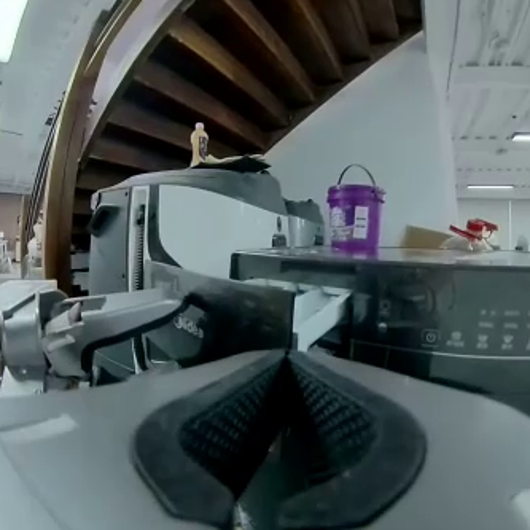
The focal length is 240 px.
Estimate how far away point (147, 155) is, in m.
1.47
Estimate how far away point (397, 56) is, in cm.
153.6
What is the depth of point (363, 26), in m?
1.30
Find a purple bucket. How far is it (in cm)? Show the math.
Location: (352, 217)
Opposite edges: (330, 208), (381, 208)
Span in the image = 381 - 330 = 51 px
True span ≈ 13.9 cm
Depth = focal length * true span / span in the image = 240 * 13.9 / 51 = 65.4 cm
